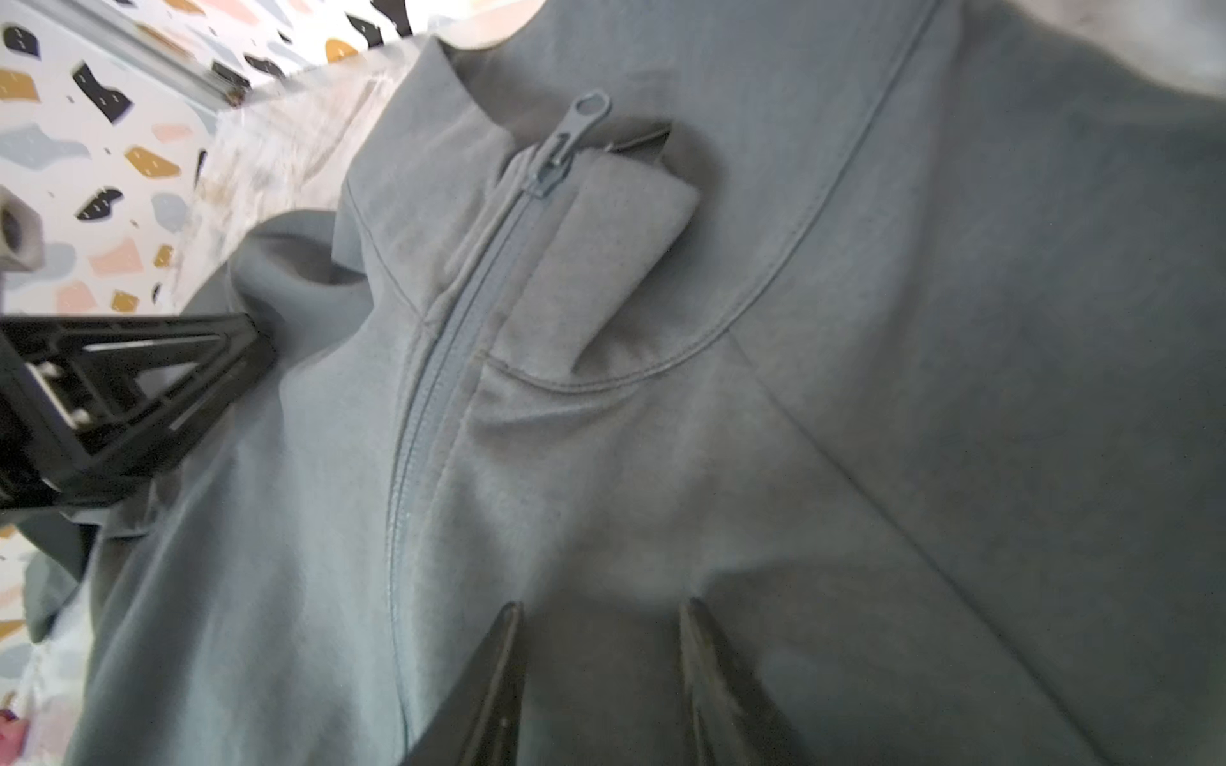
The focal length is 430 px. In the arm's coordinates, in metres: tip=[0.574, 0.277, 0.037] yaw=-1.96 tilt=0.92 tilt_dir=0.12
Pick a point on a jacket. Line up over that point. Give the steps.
Jacket: at (862, 398)
Spot straight below the gripper: (599, 624)
Offset right in the image ≈ 0.056 m
Offset up in the image ≈ 0.040 m
Image right, in the arm's axes = (cos(yaw), sin(yaw)) = (cos(-1.96), sin(-1.96)) = (-0.379, -0.925)
Image up, in the arm's axes = (-sin(yaw), cos(yaw)) = (0.925, -0.379)
Move = offset right · image right + offset up · image up = 0.056 · (-0.379, -0.925) + 0.040 · (0.925, -0.379) = (0.016, -0.067) m
Goal = tip + move = (0.574, 0.277) + (0.016, -0.067) = (0.590, 0.210) m
Length of the move = √(0.016² + (-0.067)²) = 0.069 m
Lined up to begin with (within 0.02 m)? 0.069 ≥ 0.02, so no
